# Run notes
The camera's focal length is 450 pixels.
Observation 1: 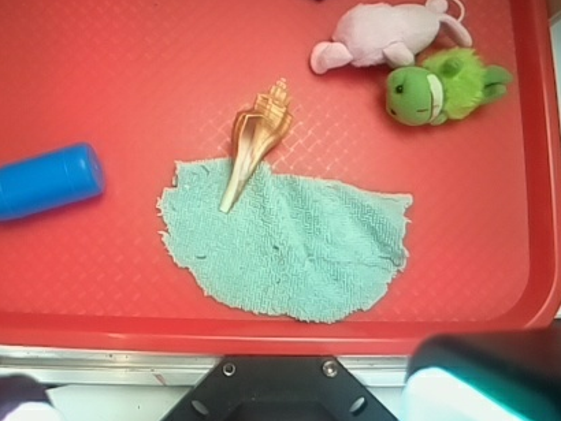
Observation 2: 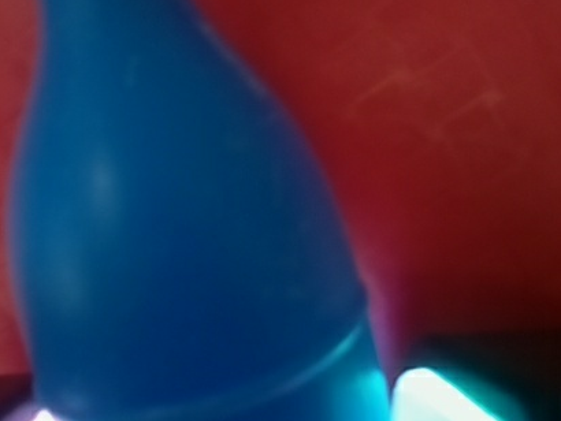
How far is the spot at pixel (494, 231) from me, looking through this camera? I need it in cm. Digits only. 6.4
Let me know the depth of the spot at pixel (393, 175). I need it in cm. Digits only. 6.2
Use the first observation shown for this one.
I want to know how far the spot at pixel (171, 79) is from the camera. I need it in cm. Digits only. 28.9
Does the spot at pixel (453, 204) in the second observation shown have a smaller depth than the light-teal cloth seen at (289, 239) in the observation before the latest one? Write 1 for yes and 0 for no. 1
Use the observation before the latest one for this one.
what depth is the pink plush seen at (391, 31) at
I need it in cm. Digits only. 27.9
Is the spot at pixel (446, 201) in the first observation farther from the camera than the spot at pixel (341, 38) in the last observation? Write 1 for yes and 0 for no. 1
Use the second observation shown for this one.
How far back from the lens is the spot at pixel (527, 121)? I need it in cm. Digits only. 6.4
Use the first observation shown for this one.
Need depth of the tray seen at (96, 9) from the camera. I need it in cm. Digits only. 28.9
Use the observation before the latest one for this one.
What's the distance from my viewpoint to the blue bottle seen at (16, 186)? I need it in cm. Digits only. 24.5
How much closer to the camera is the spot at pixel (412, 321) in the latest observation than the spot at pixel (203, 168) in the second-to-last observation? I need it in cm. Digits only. 21.3
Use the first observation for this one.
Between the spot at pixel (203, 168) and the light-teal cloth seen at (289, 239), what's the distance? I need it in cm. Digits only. 6.9
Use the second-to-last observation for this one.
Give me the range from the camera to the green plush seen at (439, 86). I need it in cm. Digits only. 27.4
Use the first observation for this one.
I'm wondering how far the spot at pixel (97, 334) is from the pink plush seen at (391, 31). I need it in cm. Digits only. 25.5
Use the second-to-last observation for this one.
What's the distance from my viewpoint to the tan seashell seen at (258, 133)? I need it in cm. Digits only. 27.1
